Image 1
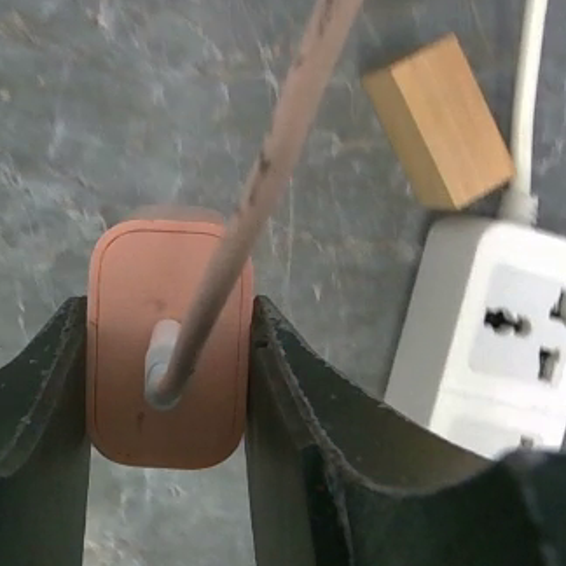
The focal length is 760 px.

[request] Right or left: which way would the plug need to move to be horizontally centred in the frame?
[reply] right
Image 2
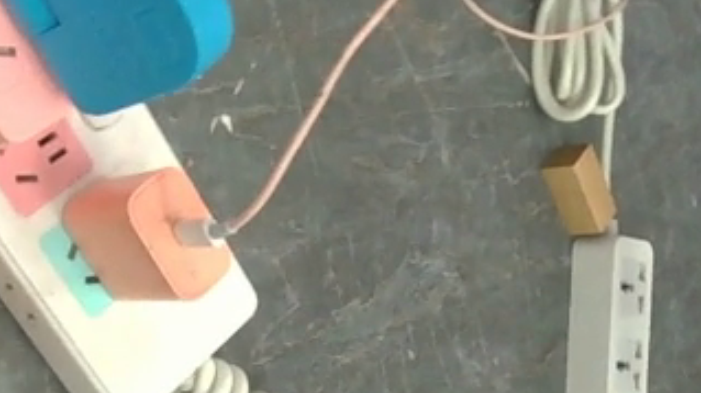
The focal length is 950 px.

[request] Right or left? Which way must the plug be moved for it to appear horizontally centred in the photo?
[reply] right
